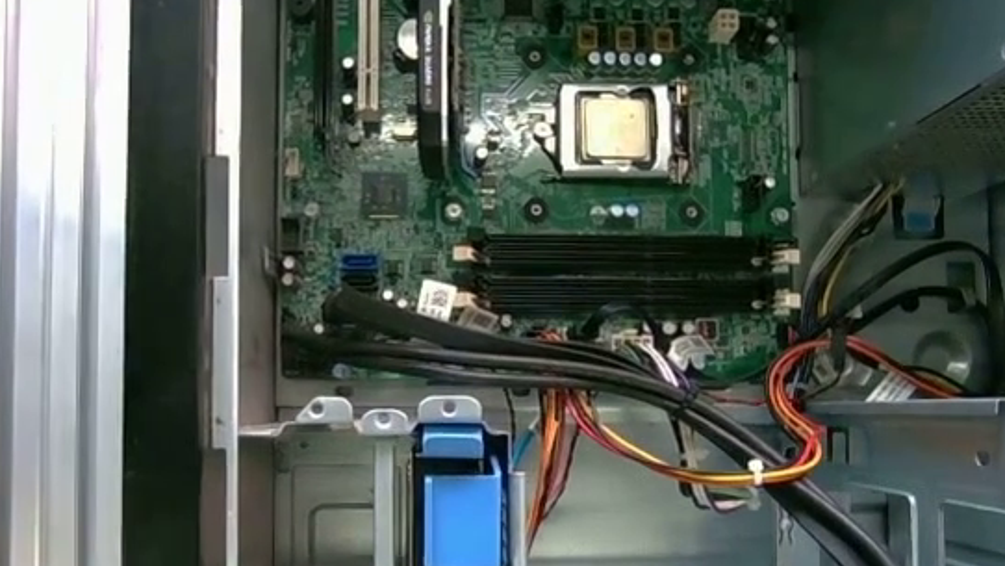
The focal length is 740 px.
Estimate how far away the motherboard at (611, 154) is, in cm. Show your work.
Actual size ≈ 24.5 cm
Opposite edges: (282, 154), (790, 154)
Size in the image = 790 - 282 = 508 px
Depth = focal length × actual size / size in the image = 740 × 24.5 / 508 = 35.7 cm
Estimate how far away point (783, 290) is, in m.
0.338
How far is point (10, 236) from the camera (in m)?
0.353
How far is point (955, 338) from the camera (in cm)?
36.5
